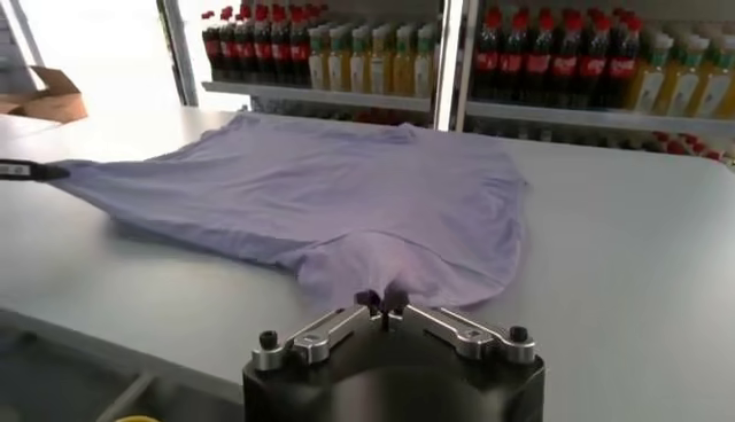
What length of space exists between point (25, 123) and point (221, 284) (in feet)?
2.292

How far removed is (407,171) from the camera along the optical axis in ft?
1.817

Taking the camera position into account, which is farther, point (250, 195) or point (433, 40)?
point (433, 40)

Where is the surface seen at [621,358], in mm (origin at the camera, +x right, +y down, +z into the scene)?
(190, 111, 283)

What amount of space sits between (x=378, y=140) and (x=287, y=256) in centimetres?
35.3

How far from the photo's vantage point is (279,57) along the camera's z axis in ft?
4.246

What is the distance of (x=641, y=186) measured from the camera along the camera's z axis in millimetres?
523

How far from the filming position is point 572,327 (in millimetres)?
308

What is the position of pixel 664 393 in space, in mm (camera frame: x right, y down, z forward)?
(204, 126, 260)

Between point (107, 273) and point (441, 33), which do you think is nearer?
point (107, 273)

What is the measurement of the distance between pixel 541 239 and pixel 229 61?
131.9cm

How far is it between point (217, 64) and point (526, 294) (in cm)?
141.5

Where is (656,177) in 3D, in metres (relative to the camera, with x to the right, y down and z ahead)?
(0.419, -0.052, 0.548)

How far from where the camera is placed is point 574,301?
1.095ft

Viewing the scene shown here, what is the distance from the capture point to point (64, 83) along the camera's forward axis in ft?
7.736

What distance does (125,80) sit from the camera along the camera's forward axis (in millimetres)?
2266

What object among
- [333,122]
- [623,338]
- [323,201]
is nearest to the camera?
[623,338]

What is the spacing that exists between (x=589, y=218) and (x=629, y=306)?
149 millimetres

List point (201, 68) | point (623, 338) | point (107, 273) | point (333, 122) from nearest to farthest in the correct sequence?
point (623, 338)
point (107, 273)
point (333, 122)
point (201, 68)

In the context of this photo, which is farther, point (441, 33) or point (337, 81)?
point (337, 81)

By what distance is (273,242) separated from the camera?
1.272ft

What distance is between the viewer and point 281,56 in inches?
50.81

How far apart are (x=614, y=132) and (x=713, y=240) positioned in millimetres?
1010
